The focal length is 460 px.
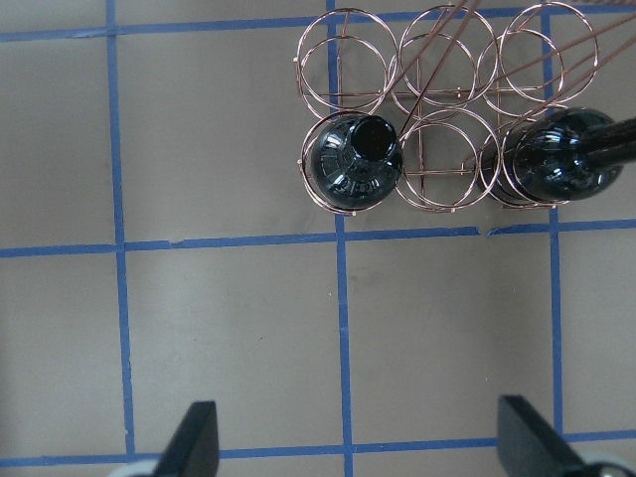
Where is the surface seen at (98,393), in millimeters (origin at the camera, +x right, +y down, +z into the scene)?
(-254, 177, 516)

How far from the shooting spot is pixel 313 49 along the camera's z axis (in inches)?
18.08

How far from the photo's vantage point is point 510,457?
0.14 metres

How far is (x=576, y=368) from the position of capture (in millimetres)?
517

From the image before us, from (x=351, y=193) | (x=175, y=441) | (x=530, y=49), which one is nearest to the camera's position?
(x=175, y=441)

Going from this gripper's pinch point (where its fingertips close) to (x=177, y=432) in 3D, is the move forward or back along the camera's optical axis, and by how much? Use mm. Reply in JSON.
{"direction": "back", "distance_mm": 36}

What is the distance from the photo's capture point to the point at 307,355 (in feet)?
1.69

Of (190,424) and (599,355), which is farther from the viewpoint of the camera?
(599,355)

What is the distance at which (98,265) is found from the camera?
1.679 feet

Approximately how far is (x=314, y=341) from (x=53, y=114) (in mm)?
384

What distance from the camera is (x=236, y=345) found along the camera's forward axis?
515mm

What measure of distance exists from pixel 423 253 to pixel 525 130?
17.5cm

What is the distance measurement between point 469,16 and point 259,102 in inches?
9.65

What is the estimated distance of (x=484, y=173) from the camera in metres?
0.45

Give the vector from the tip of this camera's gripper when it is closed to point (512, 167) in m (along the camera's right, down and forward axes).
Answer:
(0.150, -0.118, 0.233)

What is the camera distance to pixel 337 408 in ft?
1.70

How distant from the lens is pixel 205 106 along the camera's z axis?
507 mm

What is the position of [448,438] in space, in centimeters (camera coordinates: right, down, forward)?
(14.1, 23.0, 51.9)

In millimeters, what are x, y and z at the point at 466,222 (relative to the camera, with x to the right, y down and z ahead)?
(159, -15, 512)

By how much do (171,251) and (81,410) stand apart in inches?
8.17

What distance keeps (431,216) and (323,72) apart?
0.654ft

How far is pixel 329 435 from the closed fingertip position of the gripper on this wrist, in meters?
0.40

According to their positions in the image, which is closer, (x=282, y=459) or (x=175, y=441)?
(x=175, y=441)

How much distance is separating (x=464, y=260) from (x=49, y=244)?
18.26 inches

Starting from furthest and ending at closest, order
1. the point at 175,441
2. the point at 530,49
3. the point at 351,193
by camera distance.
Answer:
the point at 530,49 → the point at 351,193 → the point at 175,441

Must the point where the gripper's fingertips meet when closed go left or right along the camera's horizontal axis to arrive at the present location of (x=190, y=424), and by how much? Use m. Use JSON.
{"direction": "left", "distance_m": 0.048}

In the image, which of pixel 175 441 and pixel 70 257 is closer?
pixel 175 441
